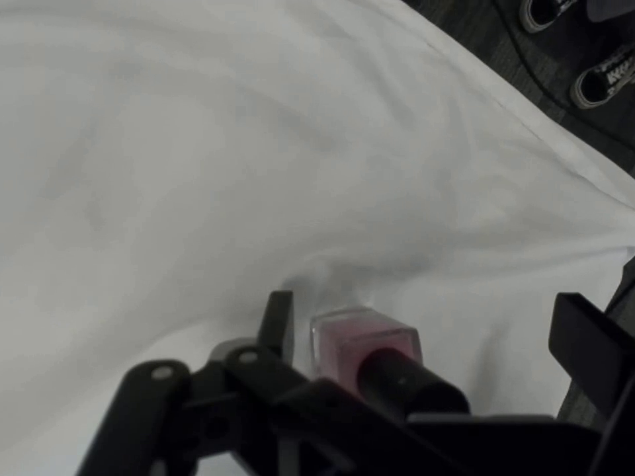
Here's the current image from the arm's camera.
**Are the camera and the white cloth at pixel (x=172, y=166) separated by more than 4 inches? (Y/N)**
Y.

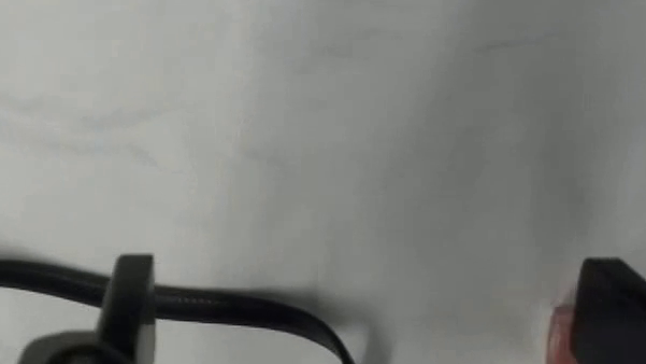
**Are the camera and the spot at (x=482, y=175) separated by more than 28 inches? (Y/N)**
N.

